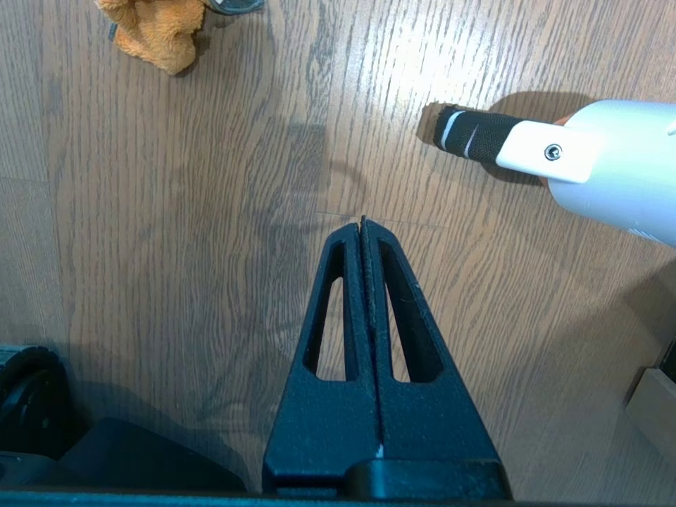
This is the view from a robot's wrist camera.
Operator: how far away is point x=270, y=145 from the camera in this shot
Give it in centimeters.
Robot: 38.9 cm from the camera.
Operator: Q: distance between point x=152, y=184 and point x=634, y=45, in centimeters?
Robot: They're about 41.0 cm apart.
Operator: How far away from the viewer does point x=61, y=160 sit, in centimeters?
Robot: About 39.9 cm.
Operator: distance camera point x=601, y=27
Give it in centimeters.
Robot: The depth is 35.3 cm.
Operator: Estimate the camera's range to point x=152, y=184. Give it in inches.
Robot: 15.9 in or so.
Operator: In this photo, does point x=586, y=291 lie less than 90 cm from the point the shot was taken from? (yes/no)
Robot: Yes.
